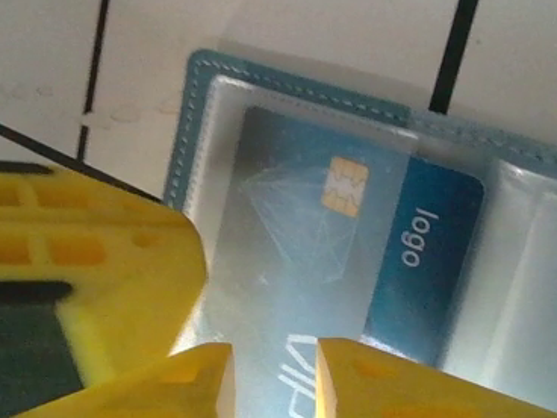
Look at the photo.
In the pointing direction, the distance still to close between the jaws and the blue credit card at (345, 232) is 34 mm.
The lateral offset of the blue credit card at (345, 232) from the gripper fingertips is 15 mm to the right.
